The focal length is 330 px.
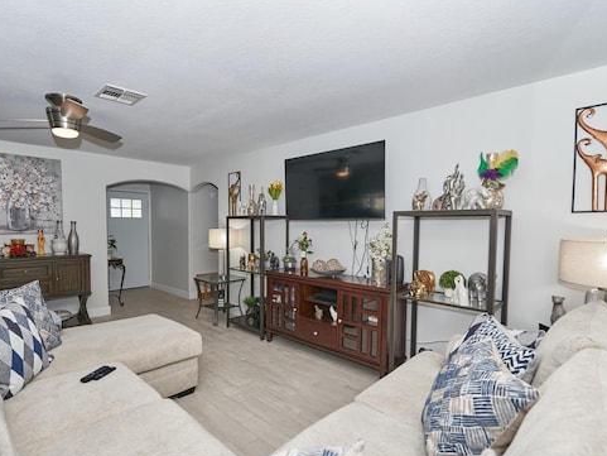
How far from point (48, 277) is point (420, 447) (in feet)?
14.6

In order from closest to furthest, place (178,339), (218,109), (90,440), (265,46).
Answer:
(90,440)
(265,46)
(178,339)
(218,109)

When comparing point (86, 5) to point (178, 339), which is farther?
point (178, 339)

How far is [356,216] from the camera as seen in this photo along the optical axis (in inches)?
138

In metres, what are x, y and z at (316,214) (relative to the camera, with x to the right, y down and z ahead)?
(0.12, -0.15, 3.83)

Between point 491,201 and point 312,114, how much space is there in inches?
65.9

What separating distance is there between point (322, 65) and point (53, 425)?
2.47 meters

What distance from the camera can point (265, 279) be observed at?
4.40 metres

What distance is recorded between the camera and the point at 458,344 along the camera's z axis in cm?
182

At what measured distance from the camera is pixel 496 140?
2.85 m

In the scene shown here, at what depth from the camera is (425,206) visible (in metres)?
3.18

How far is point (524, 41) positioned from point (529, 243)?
4.69ft

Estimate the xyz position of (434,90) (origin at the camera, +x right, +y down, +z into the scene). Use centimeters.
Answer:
(99, -106, 274)

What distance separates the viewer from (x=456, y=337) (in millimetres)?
2143

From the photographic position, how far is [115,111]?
9.53ft

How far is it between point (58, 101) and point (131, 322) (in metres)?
1.80

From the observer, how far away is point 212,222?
6.45 metres

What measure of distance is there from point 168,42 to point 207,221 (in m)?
4.77

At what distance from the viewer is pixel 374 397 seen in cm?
175

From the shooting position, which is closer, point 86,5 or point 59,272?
point 86,5

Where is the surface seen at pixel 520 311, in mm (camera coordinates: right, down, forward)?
(1658, 649, 2769)

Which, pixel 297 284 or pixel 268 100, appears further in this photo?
pixel 297 284

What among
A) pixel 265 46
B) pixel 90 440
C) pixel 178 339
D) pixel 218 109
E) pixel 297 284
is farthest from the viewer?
pixel 297 284
